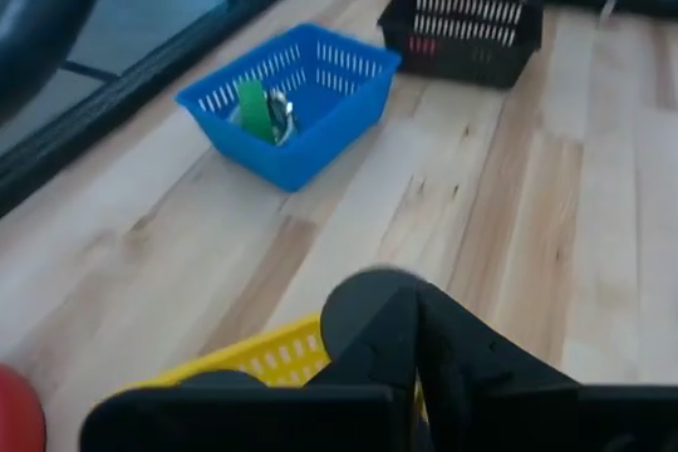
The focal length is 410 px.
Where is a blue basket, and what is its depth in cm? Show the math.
Position in the image: (332, 70)
Edges: (258, 46), (346, 146)
Apparent size = sqrt((346 - 258)^2 + (146 - 46)^2) = 133 px
Actual size ≈ 11.7 cm
Depth = focal length * actual size / apparent size = 410 * 11.7 / 133 = 36.1 cm
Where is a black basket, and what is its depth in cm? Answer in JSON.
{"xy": [462, 39], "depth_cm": 37.4}
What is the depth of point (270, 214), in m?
0.307
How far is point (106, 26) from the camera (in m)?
2.208
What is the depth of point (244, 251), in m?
0.285
